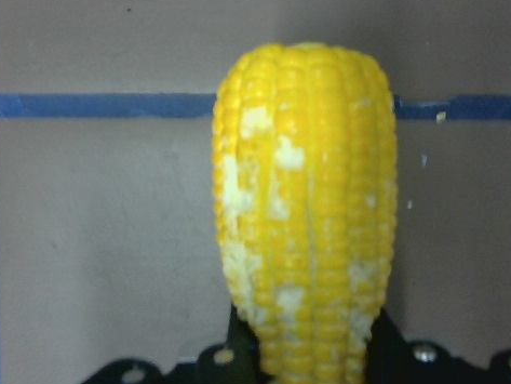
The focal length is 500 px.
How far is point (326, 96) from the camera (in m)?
0.117
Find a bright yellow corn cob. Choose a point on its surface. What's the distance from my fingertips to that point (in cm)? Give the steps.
Where the fingertips would meet: pixel (302, 312), depth ≈ 16.0 cm
Bright yellow corn cob: pixel (305, 146), depth ≈ 11.5 cm
Forward = object depth − fingertip depth = 11.5 − 16.0 = -4.5 cm
Right of the fingertips ≈ -0.3 cm
Down from the fingertips ≈ -5.4 cm
Distance = √(forward² + right² + down²) = √((-4.5)² + (-0.3)² + (-5.4)²) = 7.0 cm
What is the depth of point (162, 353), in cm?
21.4
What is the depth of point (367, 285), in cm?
11.6
